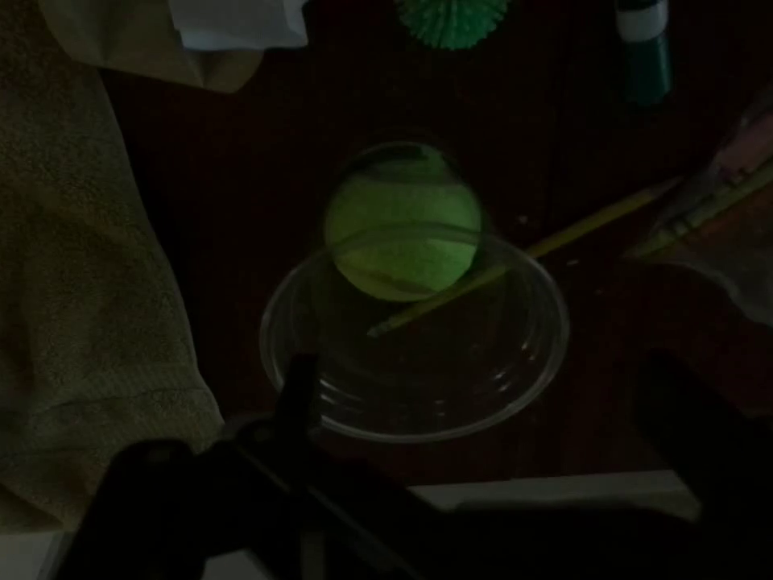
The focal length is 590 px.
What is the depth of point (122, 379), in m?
0.334
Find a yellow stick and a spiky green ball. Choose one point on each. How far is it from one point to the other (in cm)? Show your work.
Yellow stick: at (644, 196), depth ≈ 26.7 cm
Spiky green ball: at (440, 31), depth ≈ 19.5 cm
Offset in the image plane ≈ 10.9 cm
Depth offset = 26.7 - 19.5 = 7.2 cm
Distance = √(offset in the image plane² + depth offset²) = √(10.9² + 7.2²) = 13.1 cm
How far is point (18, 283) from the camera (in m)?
0.287
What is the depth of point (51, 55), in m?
0.217
